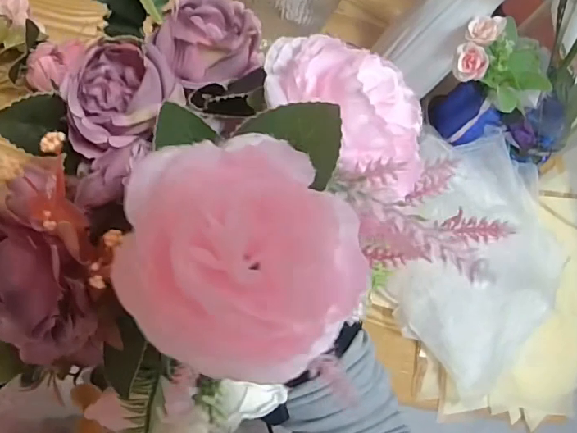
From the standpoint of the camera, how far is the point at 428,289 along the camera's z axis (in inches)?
20.24

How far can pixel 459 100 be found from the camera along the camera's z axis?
60.2cm

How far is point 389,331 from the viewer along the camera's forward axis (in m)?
0.523

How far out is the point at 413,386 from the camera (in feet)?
1.683

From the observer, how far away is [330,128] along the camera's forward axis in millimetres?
139

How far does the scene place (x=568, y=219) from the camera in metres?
0.688

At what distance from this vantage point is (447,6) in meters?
0.498

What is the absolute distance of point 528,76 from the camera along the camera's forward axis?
0.521m

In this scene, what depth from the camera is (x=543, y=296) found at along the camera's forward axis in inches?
21.43
